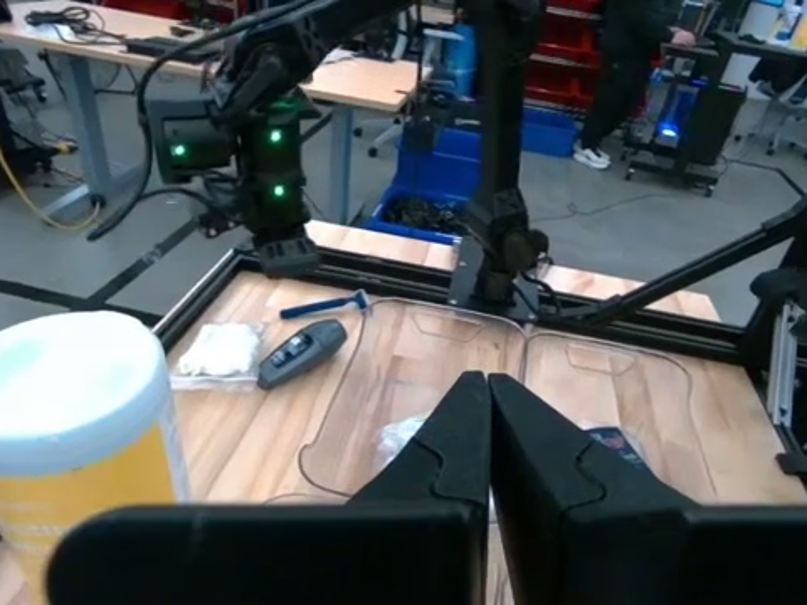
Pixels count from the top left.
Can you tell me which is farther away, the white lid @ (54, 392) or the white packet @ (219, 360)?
The white packet
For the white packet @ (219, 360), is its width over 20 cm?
No
